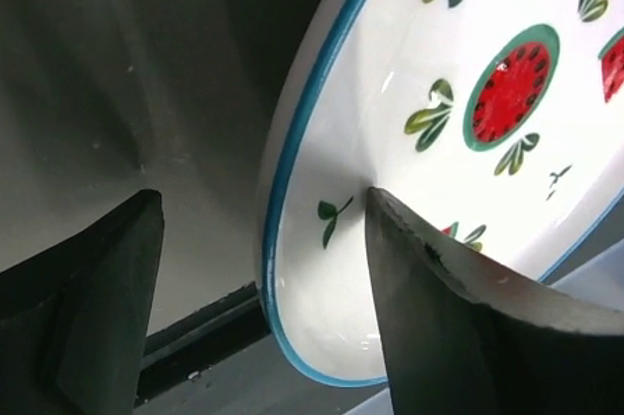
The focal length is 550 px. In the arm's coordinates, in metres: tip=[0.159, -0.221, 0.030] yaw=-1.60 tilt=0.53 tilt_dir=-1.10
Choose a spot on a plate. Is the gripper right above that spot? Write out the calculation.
Plate: pixel (493, 68)
Going straight down, the gripper lands at: (261, 201)
Gap right in the image: about 0.068 m
Gap up in the image: about 0.028 m
Image right, in the arm's axes = (cos(yaw), sin(yaw)) = (cos(-1.60), sin(-1.60)) = (-0.029, -1.000)
Image up, in the arm's axes = (-sin(yaw), cos(yaw)) = (1.000, -0.029)
Move = gap right * image right + gap up * image up = 0.068 * (-0.029, -1.000) + 0.028 * (1.000, -0.029) = (0.026, -0.069) m
Goal = tip + move = (0.159, -0.221) + (0.026, -0.069) = (0.185, -0.290) m
Distance to move = sqrt(0.026^2 + (-0.069)^2) = 0.074 m
Lined up (within 0.02 m)? 0.074 >= 0.02, so no
